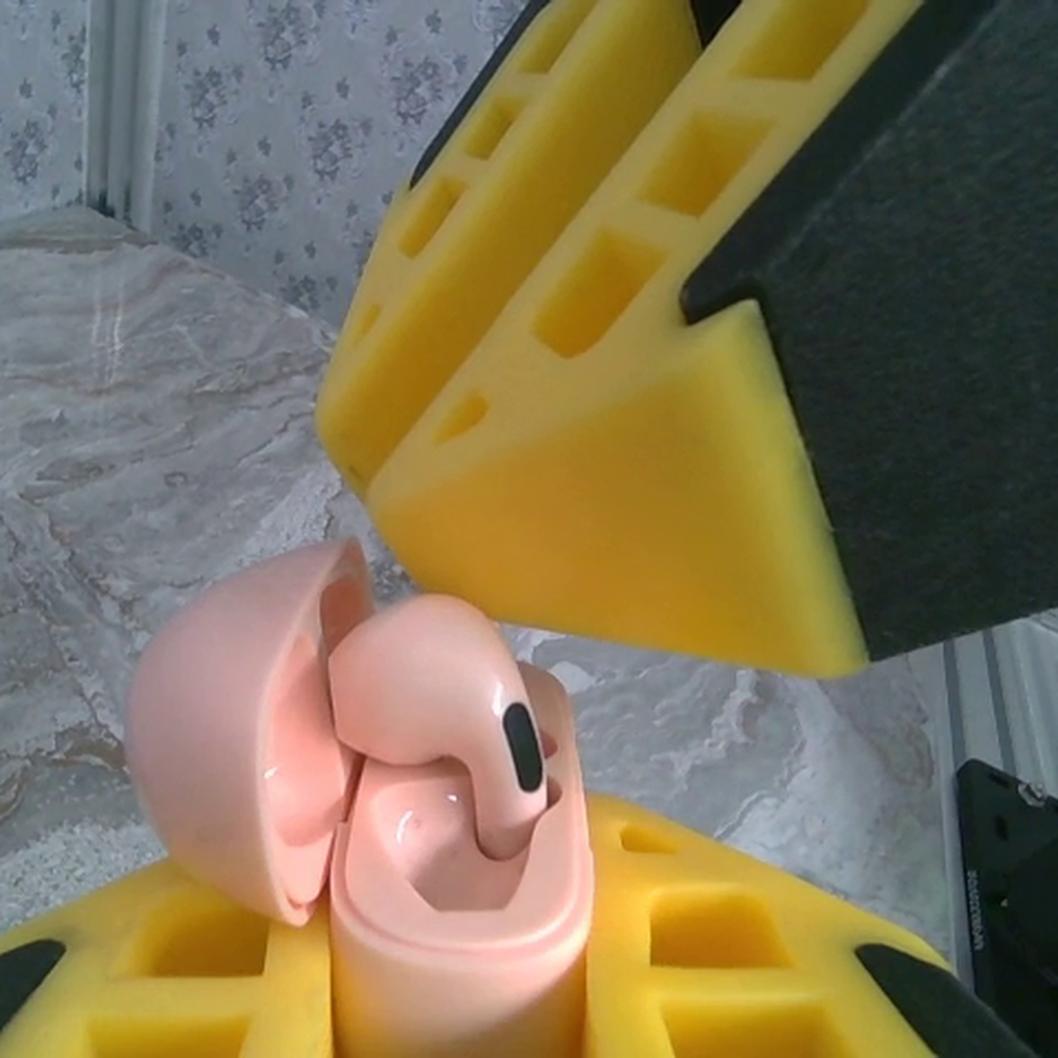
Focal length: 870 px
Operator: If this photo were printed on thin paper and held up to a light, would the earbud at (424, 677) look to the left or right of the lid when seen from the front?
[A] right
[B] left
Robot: [A] right
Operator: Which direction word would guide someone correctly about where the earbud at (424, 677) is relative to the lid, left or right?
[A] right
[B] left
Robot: [A] right
